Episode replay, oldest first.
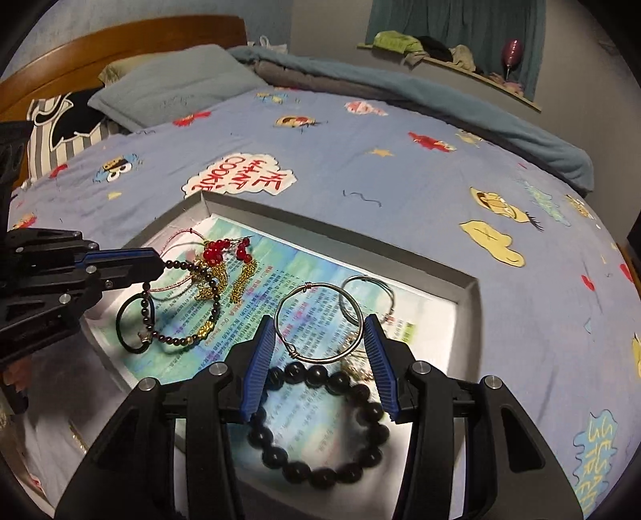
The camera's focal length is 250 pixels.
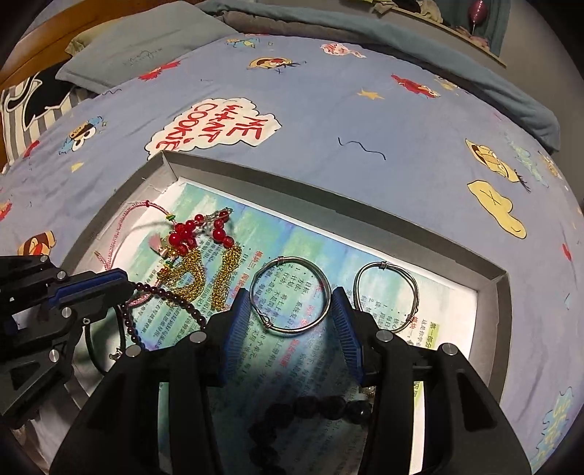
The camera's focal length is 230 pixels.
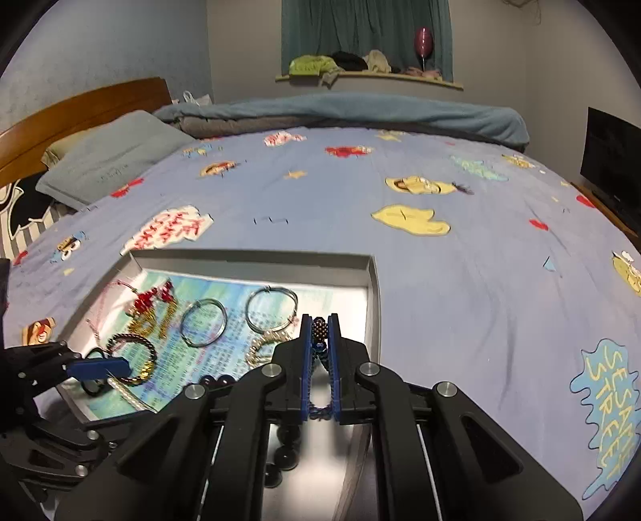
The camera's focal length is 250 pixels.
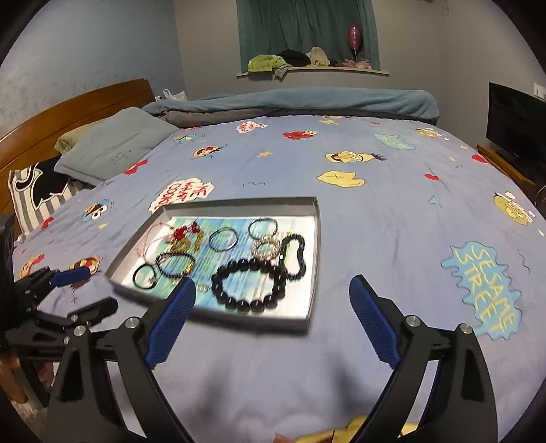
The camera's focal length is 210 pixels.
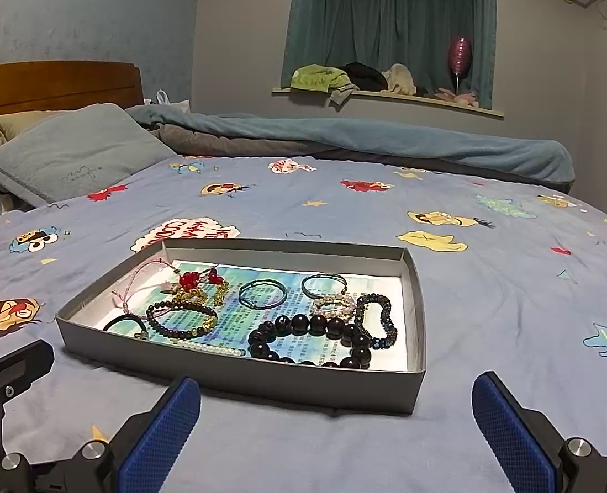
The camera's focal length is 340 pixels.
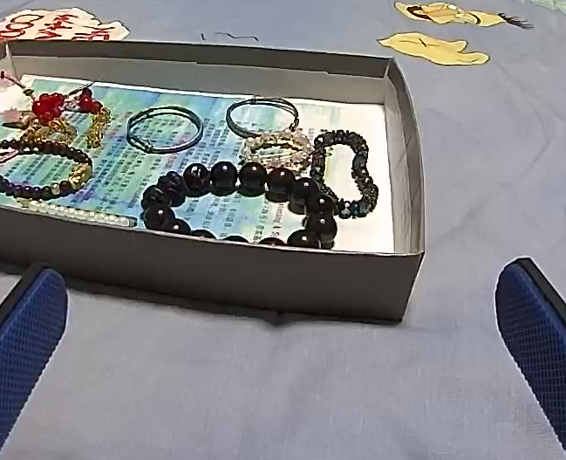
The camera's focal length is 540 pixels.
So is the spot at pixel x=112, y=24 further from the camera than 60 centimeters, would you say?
nope
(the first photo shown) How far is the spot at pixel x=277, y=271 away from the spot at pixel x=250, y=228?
The Euclidean distance from the spot at pixel x=277, y=271 to the spot at pixel x=250, y=228 measures 6.5 centimeters.
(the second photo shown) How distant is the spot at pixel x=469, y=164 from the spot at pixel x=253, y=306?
The vector from the spot at pixel x=253, y=306 to the spot at pixel x=469, y=164 has a length of 31.0 centimeters.
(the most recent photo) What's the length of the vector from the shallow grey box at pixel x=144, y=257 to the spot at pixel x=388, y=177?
Taking depth into account, the shallow grey box at pixel x=144, y=257 and the spot at pixel x=388, y=177 are 14.0 centimeters apart.
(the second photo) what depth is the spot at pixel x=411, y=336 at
The spot at pixel x=411, y=336 is at a depth of 11.3 centimeters.
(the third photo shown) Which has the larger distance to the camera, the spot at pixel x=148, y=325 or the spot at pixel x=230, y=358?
For the spot at pixel x=148, y=325 versus the spot at pixel x=230, y=358, the deeper object is the spot at pixel x=148, y=325.
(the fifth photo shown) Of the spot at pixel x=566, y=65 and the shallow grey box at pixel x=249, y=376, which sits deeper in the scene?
Seen from the camera, of the spot at pixel x=566, y=65 and the shallow grey box at pixel x=249, y=376 the further one is the spot at pixel x=566, y=65.
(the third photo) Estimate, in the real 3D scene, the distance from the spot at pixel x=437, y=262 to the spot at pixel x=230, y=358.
The distance from the spot at pixel x=437, y=262 to the spot at pixel x=230, y=358 is 20.3 centimeters.
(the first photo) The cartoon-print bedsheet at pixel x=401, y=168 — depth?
The camera is separated from the cartoon-print bedsheet at pixel x=401, y=168 by 38.3 centimeters.
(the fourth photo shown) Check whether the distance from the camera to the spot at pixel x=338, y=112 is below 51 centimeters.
nope
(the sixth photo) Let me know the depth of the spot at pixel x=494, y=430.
The camera's distance to the spot at pixel x=494, y=430 comes out to 16.0 centimeters.
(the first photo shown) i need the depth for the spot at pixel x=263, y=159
The spot at pixel x=263, y=159 is at a depth of 36.7 centimeters.
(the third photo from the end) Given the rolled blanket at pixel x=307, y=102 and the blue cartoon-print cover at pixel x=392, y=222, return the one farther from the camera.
As for the rolled blanket at pixel x=307, y=102 and the blue cartoon-print cover at pixel x=392, y=222, the farther away is the rolled blanket.
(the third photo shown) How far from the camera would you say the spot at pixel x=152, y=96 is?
The image puts the spot at pixel x=152, y=96 at a depth of 106.6 centimeters.
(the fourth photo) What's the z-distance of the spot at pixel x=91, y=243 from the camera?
In camera coordinates, the spot at pixel x=91, y=243 has a depth of 35.3 centimeters.
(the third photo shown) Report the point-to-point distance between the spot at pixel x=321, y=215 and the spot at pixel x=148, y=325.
Measured in 3D, the distance from the spot at pixel x=321, y=215 to the spot at pixel x=148, y=325 is 24.2 centimeters.
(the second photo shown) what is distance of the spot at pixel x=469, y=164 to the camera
The distance from the camera to the spot at pixel x=469, y=164 is 21.6 centimeters.
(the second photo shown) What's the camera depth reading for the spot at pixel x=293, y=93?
The image puts the spot at pixel x=293, y=93 at a depth of 29.0 centimeters.
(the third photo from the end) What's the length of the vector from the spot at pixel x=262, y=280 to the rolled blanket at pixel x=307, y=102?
The distance of the spot at pixel x=262, y=280 from the rolled blanket at pixel x=307, y=102 is about 104.1 centimeters.
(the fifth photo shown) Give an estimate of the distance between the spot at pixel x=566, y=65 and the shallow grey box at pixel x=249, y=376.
Measured point to point, the spot at pixel x=566, y=65 and the shallow grey box at pixel x=249, y=376 are 276.1 centimeters apart.
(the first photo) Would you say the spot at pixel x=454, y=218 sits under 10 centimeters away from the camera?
nope
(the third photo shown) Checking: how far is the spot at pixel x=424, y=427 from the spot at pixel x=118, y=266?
The straight-line distance between the spot at pixel x=424, y=427 and the spot at pixel x=118, y=266 is 32.8 centimeters.
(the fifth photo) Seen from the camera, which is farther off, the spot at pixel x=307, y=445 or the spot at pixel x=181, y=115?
Ranking the spot at pixel x=307, y=445 and the spot at pixel x=181, y=115 by depth, the farther comes out as the spot at pixel x=181, y=115.
